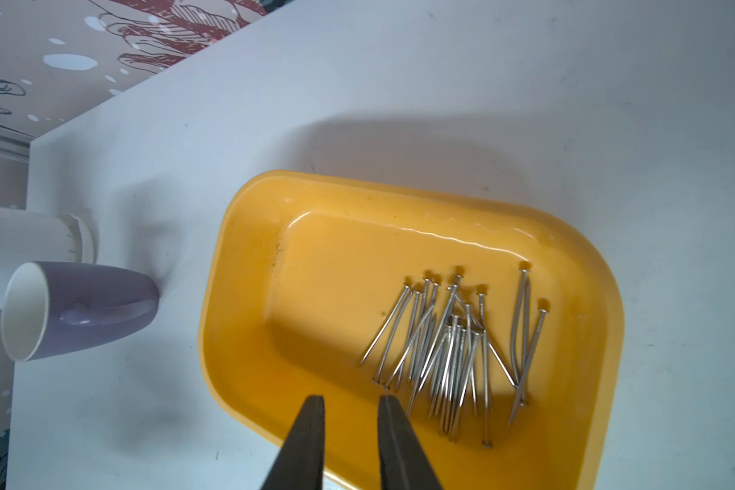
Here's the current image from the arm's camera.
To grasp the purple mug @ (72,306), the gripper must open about 7.4 centimetres.
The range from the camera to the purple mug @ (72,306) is 25.5 centimetres.
